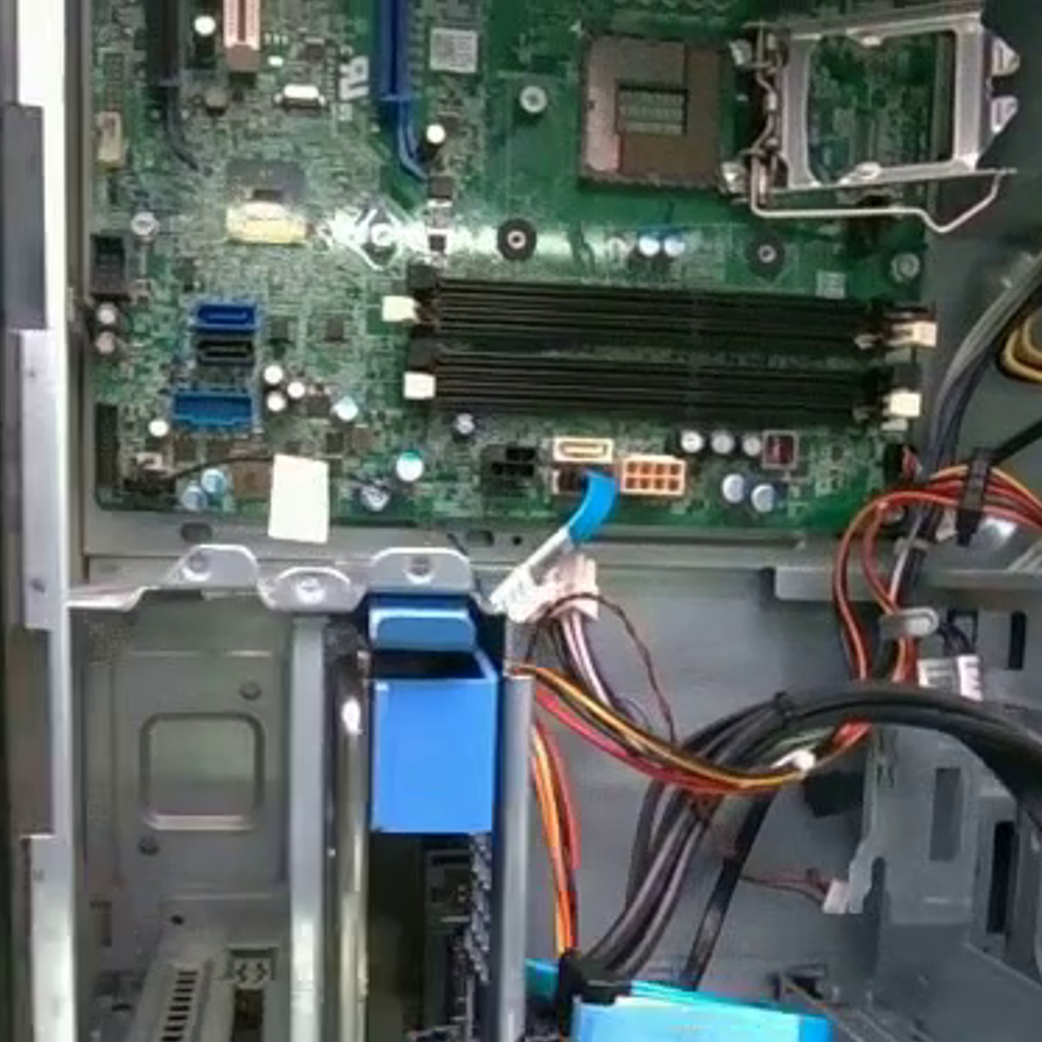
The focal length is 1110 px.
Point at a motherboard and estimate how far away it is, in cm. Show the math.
Pixel: (437, 247)
Edges: (90, 266), (920, 266)
Span in pixels = 920 − 90 = 830 px
Actual span ≈ 24.6 cm
Distance from the camera = focal length × actual span / span in pixels = 1110 × 24.6 / 830 = 32.9 cm
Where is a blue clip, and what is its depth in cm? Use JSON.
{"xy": [660, 1018], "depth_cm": 18.6}
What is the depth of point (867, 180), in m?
0.315
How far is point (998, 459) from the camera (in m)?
0.351
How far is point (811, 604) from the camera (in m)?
0.356
